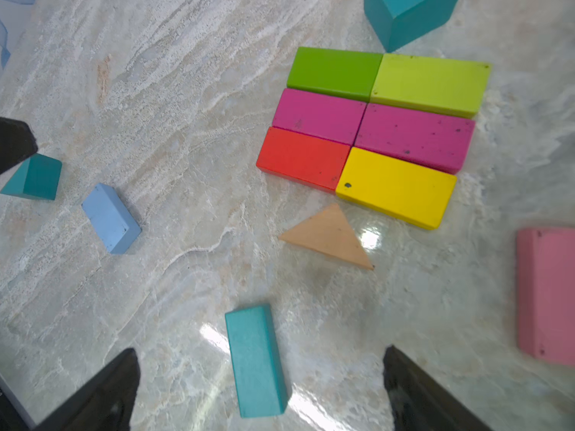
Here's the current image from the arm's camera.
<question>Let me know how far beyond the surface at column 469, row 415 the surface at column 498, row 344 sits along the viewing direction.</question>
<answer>8.5 centimeters</answer>
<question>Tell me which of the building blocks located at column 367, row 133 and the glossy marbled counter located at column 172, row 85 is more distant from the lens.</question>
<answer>the glossy marbled counter</answer>
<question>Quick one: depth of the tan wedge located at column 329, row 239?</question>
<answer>15.3 centimeters</answer>
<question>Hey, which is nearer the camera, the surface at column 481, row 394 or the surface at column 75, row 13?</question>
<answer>the surface at column 481, row 394</answer>
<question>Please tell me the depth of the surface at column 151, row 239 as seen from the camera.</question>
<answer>21.7 centimeters</answer>
